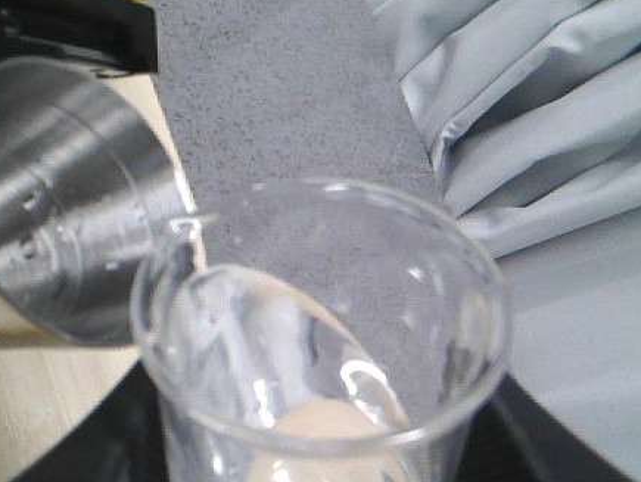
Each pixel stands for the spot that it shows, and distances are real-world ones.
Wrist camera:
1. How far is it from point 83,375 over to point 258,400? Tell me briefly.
The Euclidean distance from point 83,375 to point 258,400 measures 147 mm.
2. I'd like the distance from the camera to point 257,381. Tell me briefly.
Looking through the camera, point 257,381 is about 130 mm away.
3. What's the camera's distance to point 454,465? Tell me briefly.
Point 454,465 appears at a camera distance of 109 mm.
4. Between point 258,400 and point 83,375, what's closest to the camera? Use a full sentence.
Checking point 258,400 against point 83,375, the one with less depth is point 258,400.
